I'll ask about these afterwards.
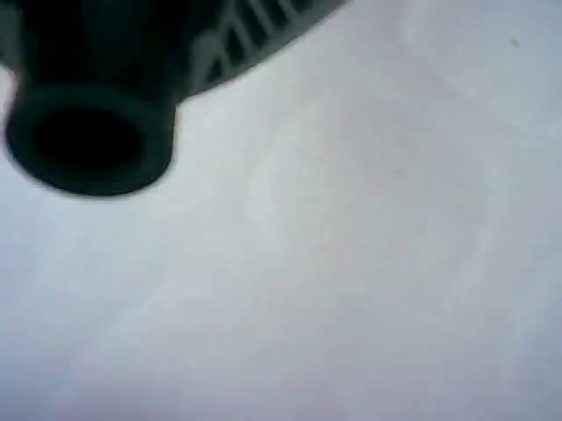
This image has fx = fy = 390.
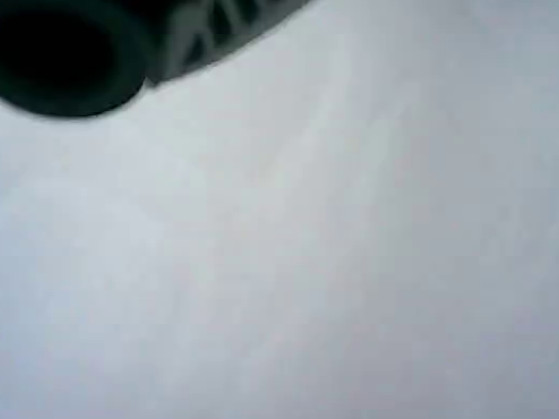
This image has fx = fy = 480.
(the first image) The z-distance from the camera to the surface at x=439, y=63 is 17.1 cm.
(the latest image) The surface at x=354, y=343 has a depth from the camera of 27.0 cm.
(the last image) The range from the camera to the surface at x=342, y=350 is 27.0 cm.
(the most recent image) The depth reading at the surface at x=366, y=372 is 27.2 cm.
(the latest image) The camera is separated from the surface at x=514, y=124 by 25.3 cm.
